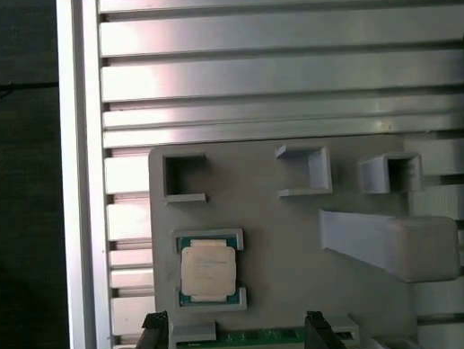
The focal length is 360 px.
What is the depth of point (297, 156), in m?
0.29
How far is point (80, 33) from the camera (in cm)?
31.5
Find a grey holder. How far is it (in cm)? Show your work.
Location: (394, 172)
Edge pixels: (359, 174), (422, 170)
Span in pixels = sqrt((422 - 359)**2 + (174 - 170)**2) = 63 px
Actual span ~ 4.8 cm
Depth = focal length * actual span / span in pixels = 360 * 4.8 / 63 = 27.4 cm
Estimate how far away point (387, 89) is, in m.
0.31
